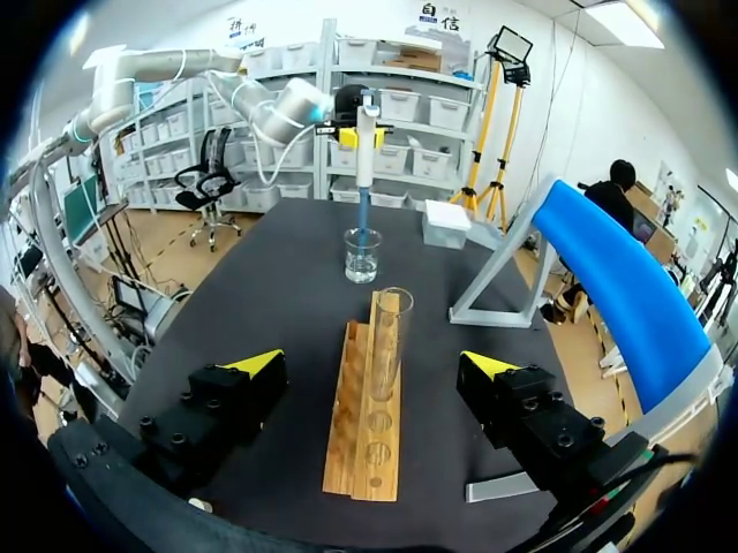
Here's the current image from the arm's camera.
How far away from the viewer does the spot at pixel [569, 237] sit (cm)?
18.8 cm.
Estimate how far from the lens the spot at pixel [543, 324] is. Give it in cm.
38.6 cm.
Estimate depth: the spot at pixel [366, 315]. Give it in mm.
389 mm.
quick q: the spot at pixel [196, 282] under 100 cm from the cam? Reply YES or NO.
NO.
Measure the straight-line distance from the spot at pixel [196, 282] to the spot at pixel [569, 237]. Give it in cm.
190.4 cm.
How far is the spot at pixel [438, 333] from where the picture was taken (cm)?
36.7 cm.
